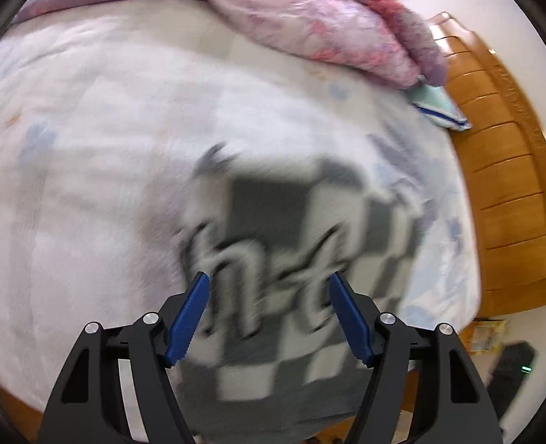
**Determine whether the spot at (166, 338) or the teal cloth @ (436, 108) is closer to the camera.**
The spot at (166, 338)

**Let me know the depth of the spot at (318, 71). Use meters.**
0.385 metres

**Find which of the spot at (346, 100) and the spot at (445, 164) lies farther from the camera.**
The spot at (445, 164)

**How much distance separates the camera from the spot at (205, 114) (meters)?**
0.238 metres

